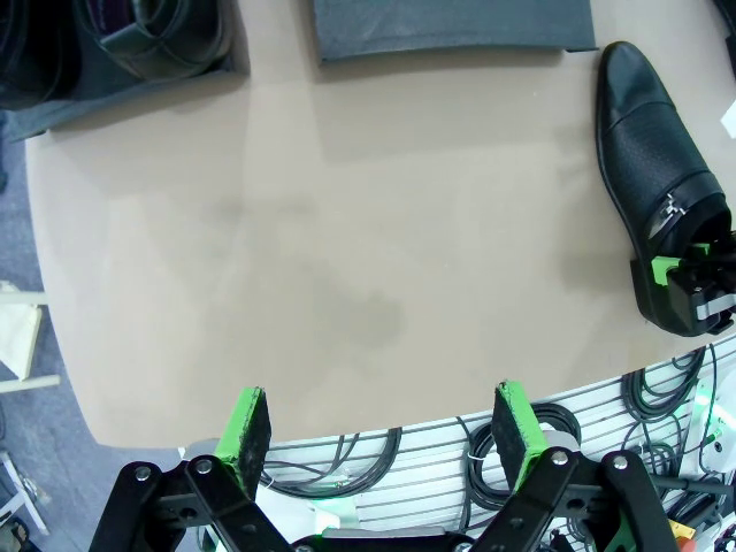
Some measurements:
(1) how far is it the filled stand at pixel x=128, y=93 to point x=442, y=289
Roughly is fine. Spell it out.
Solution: Two hundred ninety-five millimetres.
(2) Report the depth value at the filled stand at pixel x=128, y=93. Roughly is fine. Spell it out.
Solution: Two hundred fifty-one millimetres.
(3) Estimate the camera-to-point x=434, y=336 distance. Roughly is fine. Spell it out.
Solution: Three hundred fifty-two millimetres.
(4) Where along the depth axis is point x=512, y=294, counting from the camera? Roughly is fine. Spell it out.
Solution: Three hundred forty-seven millimetres.
